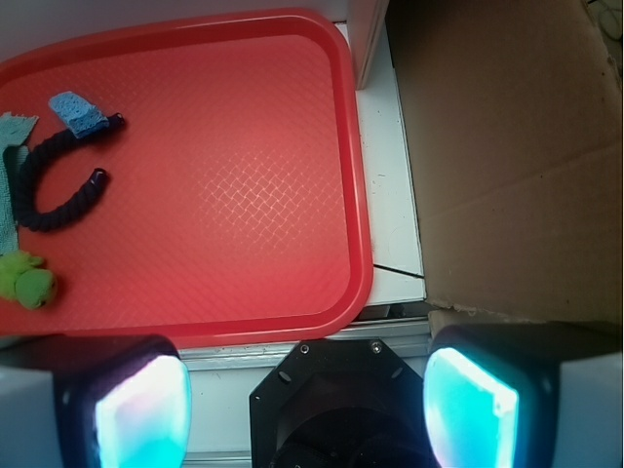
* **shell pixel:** Shell not found
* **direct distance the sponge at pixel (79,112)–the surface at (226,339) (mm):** 227
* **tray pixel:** (244,175)
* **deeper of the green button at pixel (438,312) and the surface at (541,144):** Not visible
